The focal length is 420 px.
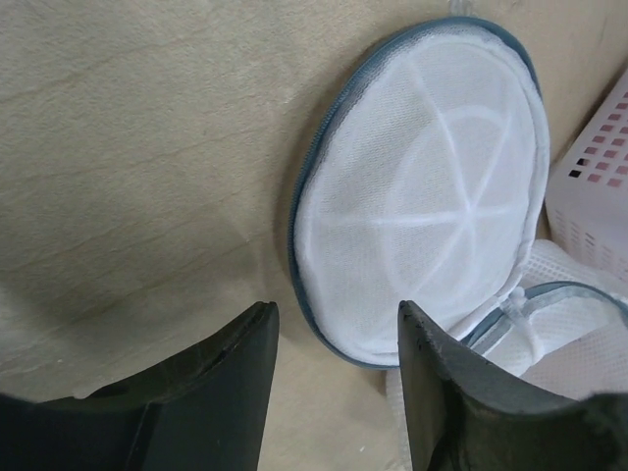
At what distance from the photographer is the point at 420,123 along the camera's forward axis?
0.526 ft

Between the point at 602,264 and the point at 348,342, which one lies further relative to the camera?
the point at 602,264

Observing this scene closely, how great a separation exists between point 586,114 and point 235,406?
0.328 meters

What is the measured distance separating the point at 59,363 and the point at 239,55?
0.104 metres

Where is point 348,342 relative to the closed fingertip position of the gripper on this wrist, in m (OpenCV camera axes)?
(0.006, 0.019, 0.027)

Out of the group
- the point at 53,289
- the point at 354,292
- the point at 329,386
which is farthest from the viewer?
the point at 329,386

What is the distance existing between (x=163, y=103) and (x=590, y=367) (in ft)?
0.882

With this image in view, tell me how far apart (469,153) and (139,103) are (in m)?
0.130

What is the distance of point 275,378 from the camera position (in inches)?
7.93

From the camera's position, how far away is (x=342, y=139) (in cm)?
14.6

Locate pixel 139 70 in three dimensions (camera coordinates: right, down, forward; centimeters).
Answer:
(-4.3, -4.1, 10.9)

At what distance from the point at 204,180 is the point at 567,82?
0.244m

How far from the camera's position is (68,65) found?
10.0cm

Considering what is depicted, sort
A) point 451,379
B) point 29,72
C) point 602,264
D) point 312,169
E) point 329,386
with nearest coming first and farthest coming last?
1. point 451,379
2. point 29,72
3. point 312,169
4. point 329,386
5. point 602,264

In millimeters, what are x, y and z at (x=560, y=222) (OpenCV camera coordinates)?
(189, -10, 304)

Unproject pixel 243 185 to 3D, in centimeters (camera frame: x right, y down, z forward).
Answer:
(-2.3, -1.6, 14.3)

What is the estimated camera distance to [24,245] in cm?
11.2

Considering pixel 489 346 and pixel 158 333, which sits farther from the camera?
pixel 489 346

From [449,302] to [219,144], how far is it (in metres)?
0.136

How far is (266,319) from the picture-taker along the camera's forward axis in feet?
0.415

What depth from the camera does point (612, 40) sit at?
0.892ft

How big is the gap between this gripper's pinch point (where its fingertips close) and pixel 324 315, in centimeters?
1.7

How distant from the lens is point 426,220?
175mm

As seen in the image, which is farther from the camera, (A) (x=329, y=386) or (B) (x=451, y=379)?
(A) (x=329, y=386)

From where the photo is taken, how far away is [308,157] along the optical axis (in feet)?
0.484

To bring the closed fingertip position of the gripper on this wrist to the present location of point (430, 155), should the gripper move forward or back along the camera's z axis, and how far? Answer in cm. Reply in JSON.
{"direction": "forward", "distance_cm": 1.9}

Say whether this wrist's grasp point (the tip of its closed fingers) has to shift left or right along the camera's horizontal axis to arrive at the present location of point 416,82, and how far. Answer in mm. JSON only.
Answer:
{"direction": "right", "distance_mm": 30}
